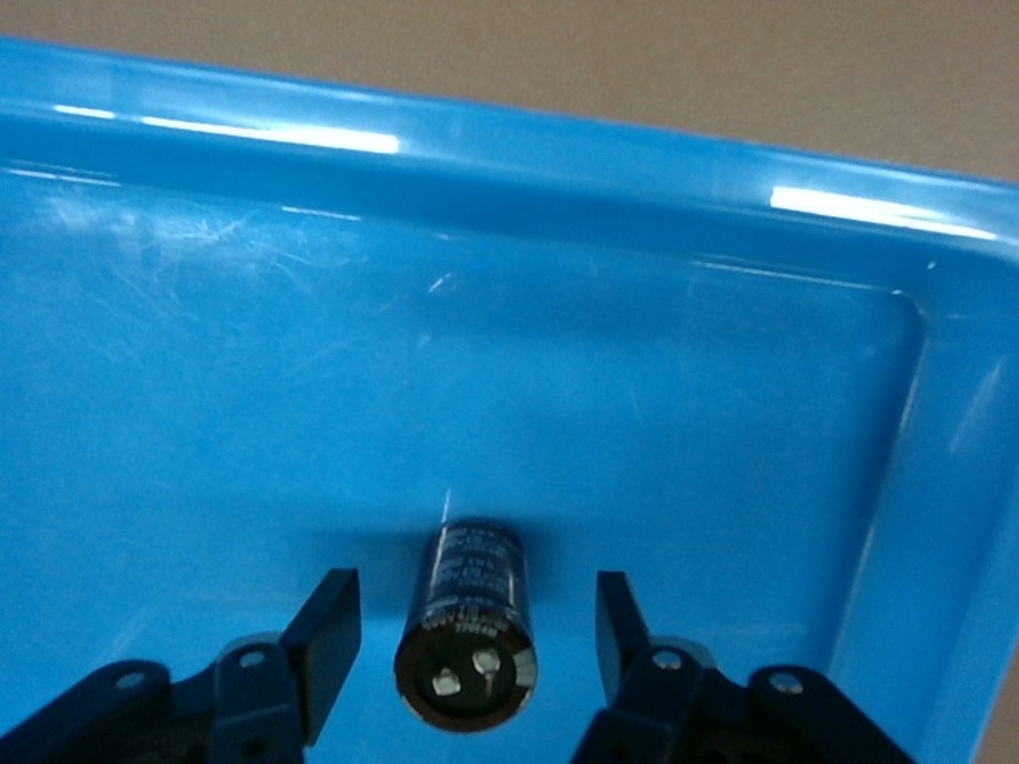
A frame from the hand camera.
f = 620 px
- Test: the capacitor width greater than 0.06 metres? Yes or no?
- no
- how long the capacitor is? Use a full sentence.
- Tip to tip, the capacitor measures about 0.052 metres.
